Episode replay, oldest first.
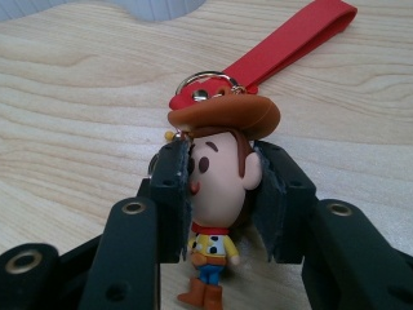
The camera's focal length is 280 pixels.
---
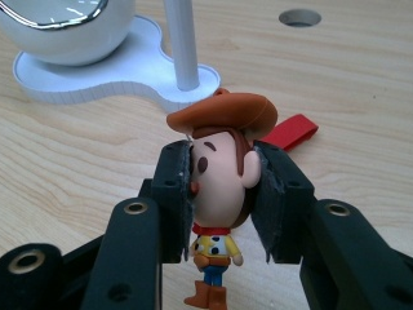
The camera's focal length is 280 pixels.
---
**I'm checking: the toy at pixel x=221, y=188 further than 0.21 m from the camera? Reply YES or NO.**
NO

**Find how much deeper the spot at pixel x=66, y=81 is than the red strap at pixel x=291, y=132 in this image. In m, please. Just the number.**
0.069

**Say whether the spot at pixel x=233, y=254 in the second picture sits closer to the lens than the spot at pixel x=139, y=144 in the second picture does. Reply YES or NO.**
YES

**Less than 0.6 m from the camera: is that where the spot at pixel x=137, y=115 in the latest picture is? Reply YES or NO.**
YES

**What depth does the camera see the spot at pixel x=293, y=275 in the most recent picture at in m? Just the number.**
0.155

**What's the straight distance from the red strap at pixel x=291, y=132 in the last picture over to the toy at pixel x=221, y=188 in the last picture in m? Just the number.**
0.133

